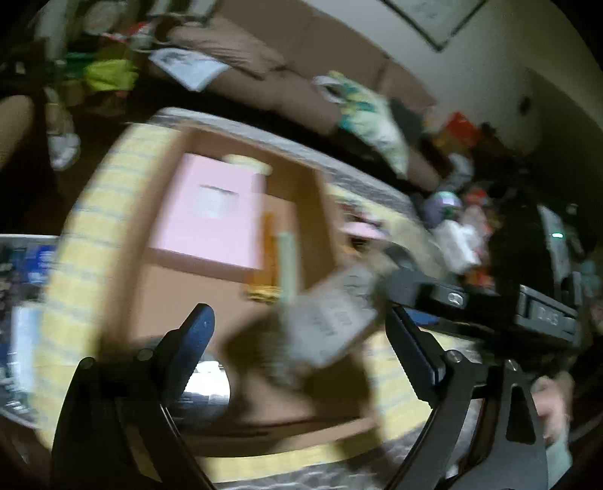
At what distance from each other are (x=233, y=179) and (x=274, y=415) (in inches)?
12.38

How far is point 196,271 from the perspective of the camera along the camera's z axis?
25.3 centimetres

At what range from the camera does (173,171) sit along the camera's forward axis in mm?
273

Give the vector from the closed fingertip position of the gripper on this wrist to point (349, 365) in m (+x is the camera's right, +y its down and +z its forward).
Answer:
(0.050, 0.087, 0.076)

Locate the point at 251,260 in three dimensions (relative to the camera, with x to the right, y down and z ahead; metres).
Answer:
(-0.055, 0.020, 0.263)

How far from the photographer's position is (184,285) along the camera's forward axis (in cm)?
24.4

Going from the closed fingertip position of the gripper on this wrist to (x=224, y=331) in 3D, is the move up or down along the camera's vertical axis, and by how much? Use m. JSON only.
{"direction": "down", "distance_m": 0.066}

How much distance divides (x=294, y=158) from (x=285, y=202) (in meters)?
0.088

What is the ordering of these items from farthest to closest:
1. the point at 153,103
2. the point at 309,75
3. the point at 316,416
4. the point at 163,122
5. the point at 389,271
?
the point at 309,75
the point at 153,103
the point at 163,122
the point at 316,416
the point at 389,271

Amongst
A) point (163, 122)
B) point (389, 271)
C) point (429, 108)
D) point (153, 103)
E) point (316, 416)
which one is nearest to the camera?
point (389, 271)

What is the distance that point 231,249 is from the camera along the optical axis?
0.257 metres

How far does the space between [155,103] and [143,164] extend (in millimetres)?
810

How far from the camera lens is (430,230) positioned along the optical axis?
707 mm

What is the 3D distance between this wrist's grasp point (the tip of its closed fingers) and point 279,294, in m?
0.152

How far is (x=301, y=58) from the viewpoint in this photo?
1.121m

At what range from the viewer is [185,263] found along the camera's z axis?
0.776 feet

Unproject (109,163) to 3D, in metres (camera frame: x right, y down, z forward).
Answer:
(-0.308, -0.129, 0.265)

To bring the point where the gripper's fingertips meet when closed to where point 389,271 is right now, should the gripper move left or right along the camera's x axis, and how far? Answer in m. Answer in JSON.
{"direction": "right", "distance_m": 0.046}

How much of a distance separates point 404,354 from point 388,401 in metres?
0.306

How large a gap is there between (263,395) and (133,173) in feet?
1.168

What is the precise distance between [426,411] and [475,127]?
244.4 cm

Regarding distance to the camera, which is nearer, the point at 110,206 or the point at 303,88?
the point at 110,206

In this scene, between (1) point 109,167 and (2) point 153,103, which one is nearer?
(1) point 109,167

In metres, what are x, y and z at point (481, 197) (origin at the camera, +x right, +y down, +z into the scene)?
(0.751, -0.188, 0.732)

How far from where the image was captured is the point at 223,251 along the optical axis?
9.87 inches

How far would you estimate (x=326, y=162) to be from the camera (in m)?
0.606

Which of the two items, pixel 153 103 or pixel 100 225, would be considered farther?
pixel 153 103
